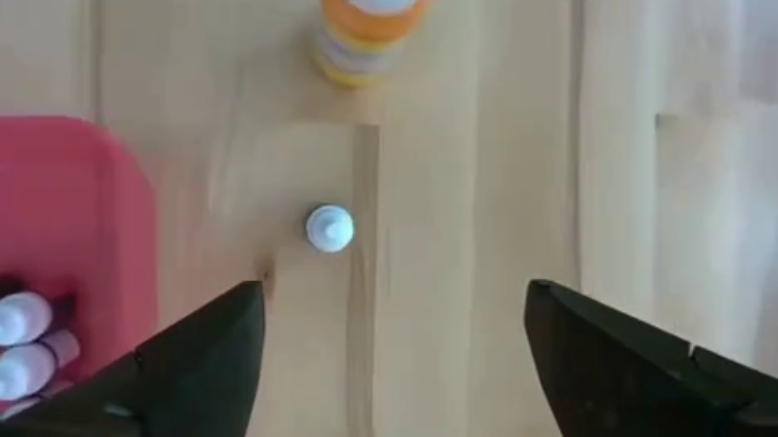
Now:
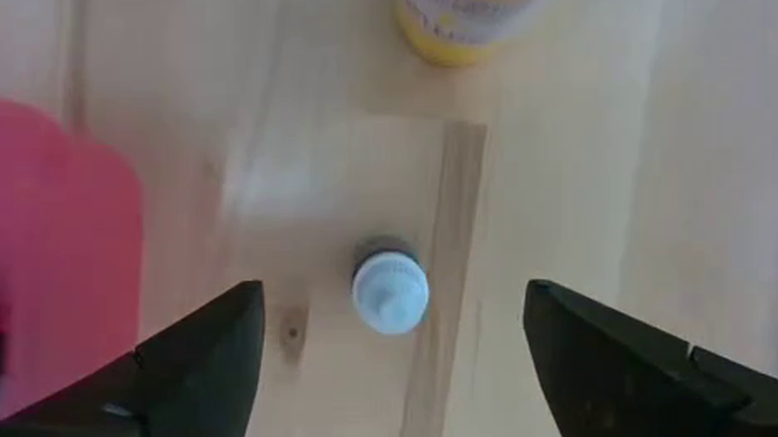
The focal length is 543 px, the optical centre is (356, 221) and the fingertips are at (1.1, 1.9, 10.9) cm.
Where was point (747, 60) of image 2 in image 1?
[535, 75]
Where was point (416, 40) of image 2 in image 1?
[328, 73]
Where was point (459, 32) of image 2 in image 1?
[356, 69]
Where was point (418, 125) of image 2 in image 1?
[334, 128]
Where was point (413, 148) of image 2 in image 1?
[332, 143]
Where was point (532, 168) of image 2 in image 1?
[412, 150]
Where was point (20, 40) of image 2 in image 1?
[55, 88]
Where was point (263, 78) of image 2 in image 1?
[229, 103]
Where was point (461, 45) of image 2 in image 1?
[358, 76]
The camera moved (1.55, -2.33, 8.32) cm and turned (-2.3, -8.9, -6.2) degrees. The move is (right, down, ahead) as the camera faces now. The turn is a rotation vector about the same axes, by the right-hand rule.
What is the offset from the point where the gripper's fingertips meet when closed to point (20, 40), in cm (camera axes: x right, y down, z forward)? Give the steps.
Same point in image 1: (55, 88)
Lens distortion: small
Without the rotation = (55, 88) rotated by (2.3, 8.9, 6.2) degrees = (170, 49)
Shift in x = 170 - 20 = 150 px
Pixels from centre = 170 - 356 = -186 px
Depth = (focal length * move right - pixels from centre * move ahead) / shift = (543 * 1.55 - (-186) * 8.32) / 150 = (841.65 - (-1547.52)) / 150 = 2389.17 / 150 = 15.9 cm
Right of the camera: about -10.0 cm
Down from the camera: about -5.4 cm
From the fingertips = (right, down, depth) - fingertips = (-10.0, -5.4, 15.9) - (1.1, 1.9, 10.9) = (-11.1, -7.3, 5.0) cm
Would the fingertips close on that exact spot? no
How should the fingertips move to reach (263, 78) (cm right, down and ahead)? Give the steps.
Same point in image 1: (229, 103)
Lens distortion: small
Without the rotation = (229, 103) rotated by (2.3, 8.9, 6.2) degrees = (329, 74)
Shift in x = 329 - 263 = 66 px
Pixels from centre = 329 - 356 = -27 px
Depth = (focal length * move right - pixels from centre * move ahead) / shift = (543 * 1.55 - (-27) * 8.32) / 66 = (841.65 - (-224.64)) / 66 = 1066.29 / 66 = 16.2 cm
Right of the camera = (x - centre x) * depth / focal length = (263 - 356) * 16.2 / 543 = -2.8 cm
Down from the camera = (y - centre y) * depth / focal length = (78 - 221) * 16.2 / 543 = -4.3 cm
From the fingertips = (right, down, depth) - fingertips = (-2.8, -4.3, 16.2) - (1.1, 1.9, 10.9) = (-3.9, -6.2, 5.3) cm
Would the fingertips close on that exact spot? no
